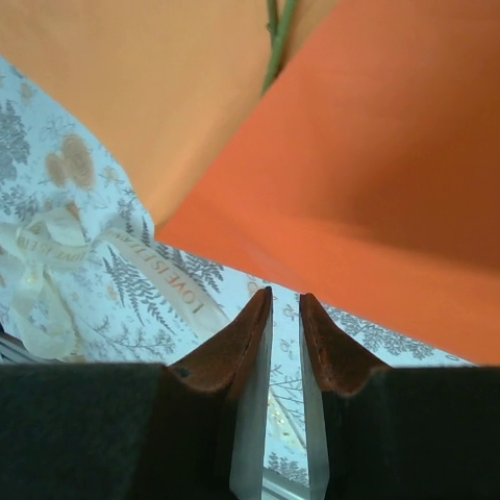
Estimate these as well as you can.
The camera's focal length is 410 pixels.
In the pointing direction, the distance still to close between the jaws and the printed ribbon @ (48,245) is 15 centimeters.
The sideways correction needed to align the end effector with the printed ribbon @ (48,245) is 22 centimeters left.
